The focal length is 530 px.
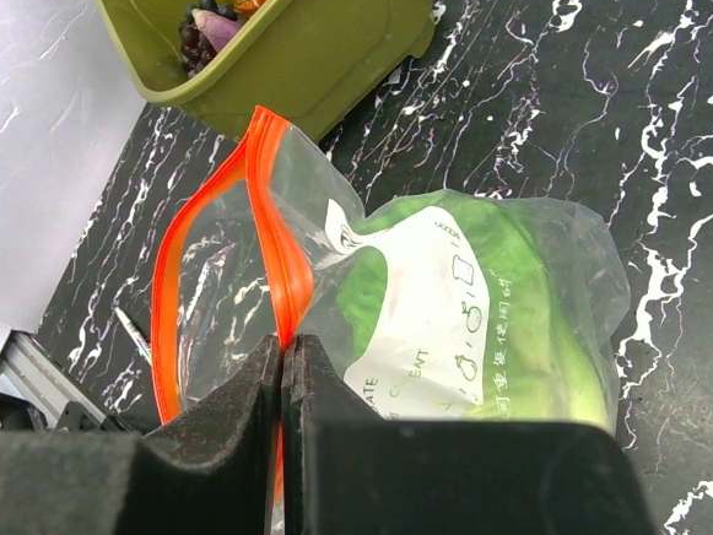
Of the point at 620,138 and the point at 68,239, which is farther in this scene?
the point at 68,239

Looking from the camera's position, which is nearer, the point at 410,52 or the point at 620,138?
the point at 620,138

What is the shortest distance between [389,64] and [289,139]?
1.200ft

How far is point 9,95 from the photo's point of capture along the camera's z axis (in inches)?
25.98

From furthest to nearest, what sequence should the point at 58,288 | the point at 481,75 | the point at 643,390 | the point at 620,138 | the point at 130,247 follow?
1. the point at 58,288
2. the point at 130,247
3. the point at 481,75
4. the point at 620,138
5. the point at 643,390

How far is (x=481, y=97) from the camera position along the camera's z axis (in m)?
0.480

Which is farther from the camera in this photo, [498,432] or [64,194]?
[64,194]

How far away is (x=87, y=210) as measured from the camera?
0.757 metres

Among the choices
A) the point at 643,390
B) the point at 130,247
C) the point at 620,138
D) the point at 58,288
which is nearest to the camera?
the point at 643,390

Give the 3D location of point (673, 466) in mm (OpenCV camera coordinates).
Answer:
(186, 118, 324)

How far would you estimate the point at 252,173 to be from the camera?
0.163m

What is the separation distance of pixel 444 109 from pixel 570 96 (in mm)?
106

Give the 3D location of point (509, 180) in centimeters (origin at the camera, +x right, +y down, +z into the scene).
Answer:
(12.2, -6.9, 43.9)

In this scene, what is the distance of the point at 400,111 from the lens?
522 mm

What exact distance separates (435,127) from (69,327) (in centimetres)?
54.2

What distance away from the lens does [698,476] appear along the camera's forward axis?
31.7cm

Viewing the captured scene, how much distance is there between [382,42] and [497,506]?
1.643ft

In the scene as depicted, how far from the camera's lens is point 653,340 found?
35.3 cm

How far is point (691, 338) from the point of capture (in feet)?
1.125

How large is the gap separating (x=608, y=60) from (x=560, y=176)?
0.101 metres

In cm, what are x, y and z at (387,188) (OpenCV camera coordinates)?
(2.7, -7.3, 49.9)

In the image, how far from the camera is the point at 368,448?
1.43 inches

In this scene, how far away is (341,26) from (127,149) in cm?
45.6
